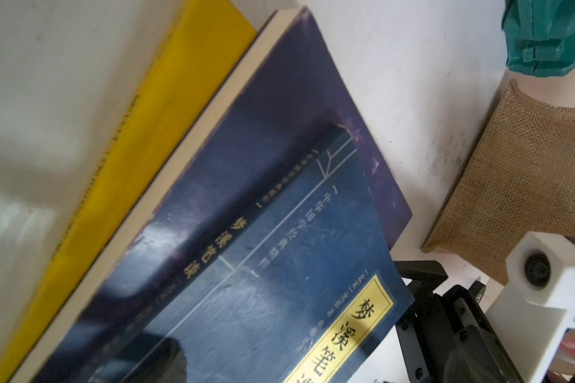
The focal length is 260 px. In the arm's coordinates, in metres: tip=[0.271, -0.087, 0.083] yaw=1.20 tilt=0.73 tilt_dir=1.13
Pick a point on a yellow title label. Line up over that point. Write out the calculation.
Yellow title label: at (365, 311)
Going straight down, the gripper lands at: (268, 310)
Error right in the image ≈ 0.060 m
Error up in the image ≈ -0.037 m
Image right, in the arm's axes = (cos(yaw), sin(yaw)) = (cos(1.20), sin(1.20)) = (0.362, 0.932)
Image up, in the arm's axes = (-sin(yaw), cos(yaw)) = (-0.932, 0.362)
Move = error right · image right + error up · image up = 0.060 · (0.362, 0.932) + (-0.037) · (-0.932, 0.362) = (0.056, 0.043) m
New position = tip + move = (0.271, -0.087) + (0.056, 0.043) = (0.327, -0.044) m
Length of the move = √(0.056² + 0.043²) = 0.071 m
Lined up before the move (within 0.02 m)? 0.071 ≥ 0.02, so no
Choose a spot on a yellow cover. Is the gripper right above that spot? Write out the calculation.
Yellow cover: at (210, 35)
Going straight down, the gripper lands at: (268, 310)
Error right in the image ≈ 0.002 m
Error up in the image ≈ 0.097 m
Image right, in the arm's axes = (cos(yaw), sin(yaw)) = (cos(1.20), sin(1.20)) = (0.362, 0.932)
Image up, in the arm's axes = (-sin(yaw), cos(yaw)) = (-0.932, 0.362)
Move = error right · image right + error up · image up = 0.002 · (0.362, 0.932) + 0.097 · (-0.932, 0.362) = (-0.090, 0.037) m
New position = tip + move = (0.271, -0.087) + (-0.090, 0.037) = (0.181, -0.050) m
Length of the move = √((-0.090)² + 0.037²) = 0.097 m
Lined up (within 0.02 m)? 0.097 ≥ 0.02, so no
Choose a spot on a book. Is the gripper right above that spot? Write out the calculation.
Book: at (281, 101)
Going straight down, the gripper lands at: (268, 310)
Error right in the image ≈ 0.016 m
Error up in the image ≈ 0.079 m
Image right, in the arm's axes = (cos(yaw), sin(yaw)) = (cos(1.20), sin(1.20)) = (0.362, 0.932)
Image up, in the arm's axes = (-sin(yaw), cos(yaw)) = (-0.932, 0.362)
Move = error right · image right + error up · image up = 0.016 · (0.362, 0.932) + 0.079 · (-0.932, 0.362) = (-0.068, 0.044) m
New position = tip + move = (0.271, -0.087) + (-0.068, 0.044) = (0.203, -0.043) m
Length of the move = √((-0.068)² + 0.044²) = 0.081 m
Lined up (within 0.02 m)? 0.081 ≥ 0.02, so no
